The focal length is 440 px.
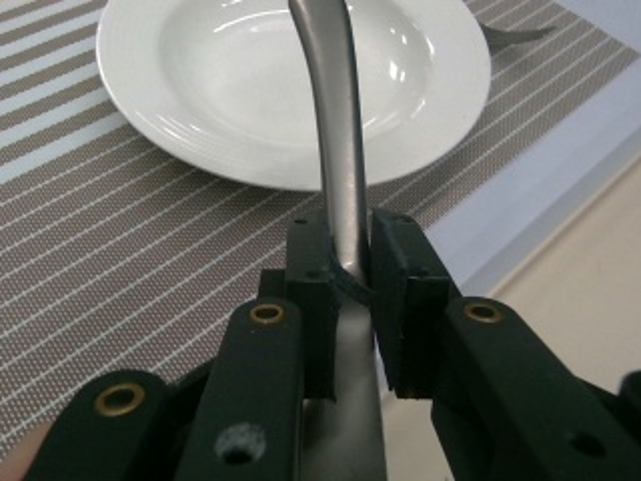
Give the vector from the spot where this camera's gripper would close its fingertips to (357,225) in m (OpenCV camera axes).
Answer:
(0.003, -0.005, -0.014)

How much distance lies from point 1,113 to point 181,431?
25.3 centimetres

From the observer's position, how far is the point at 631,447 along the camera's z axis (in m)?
0.048

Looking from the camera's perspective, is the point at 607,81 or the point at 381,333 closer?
the point at 381,333

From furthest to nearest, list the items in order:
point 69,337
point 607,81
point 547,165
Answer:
point 607,81 → point 547,165 → point 69,337

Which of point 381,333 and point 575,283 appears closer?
point 381,333

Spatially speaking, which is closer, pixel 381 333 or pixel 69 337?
pixel 381 333

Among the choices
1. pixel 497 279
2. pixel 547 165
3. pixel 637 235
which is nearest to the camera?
pixel 497 279

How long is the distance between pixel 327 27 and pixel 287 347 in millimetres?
78

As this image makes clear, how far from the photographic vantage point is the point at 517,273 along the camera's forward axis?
212 millimetres

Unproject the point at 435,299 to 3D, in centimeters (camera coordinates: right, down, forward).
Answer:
(2.0, 1.1, 7.8)

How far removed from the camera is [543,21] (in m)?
0.330

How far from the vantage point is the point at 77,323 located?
18.3 cm

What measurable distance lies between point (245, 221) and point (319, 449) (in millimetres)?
148

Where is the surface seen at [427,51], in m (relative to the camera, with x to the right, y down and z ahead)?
(0.062, -0.111, 0.256)

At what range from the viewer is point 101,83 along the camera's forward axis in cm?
25.2

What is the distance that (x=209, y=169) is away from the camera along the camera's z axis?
7.32 inches

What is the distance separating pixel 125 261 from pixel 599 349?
22.2 centimetres

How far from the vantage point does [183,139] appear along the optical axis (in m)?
0.196

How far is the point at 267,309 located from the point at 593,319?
0.194 metres

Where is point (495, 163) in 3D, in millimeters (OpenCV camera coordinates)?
(101, -45, 254)

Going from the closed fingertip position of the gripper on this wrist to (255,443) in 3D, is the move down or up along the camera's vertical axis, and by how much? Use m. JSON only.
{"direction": "down", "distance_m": 0.021}

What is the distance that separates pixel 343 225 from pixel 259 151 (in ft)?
0.387

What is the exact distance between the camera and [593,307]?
0.694 feet

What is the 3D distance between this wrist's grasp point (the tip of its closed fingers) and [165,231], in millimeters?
127

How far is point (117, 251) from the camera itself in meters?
0.201

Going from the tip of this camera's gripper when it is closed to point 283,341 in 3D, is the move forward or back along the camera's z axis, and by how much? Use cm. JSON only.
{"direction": "back", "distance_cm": 4.6}
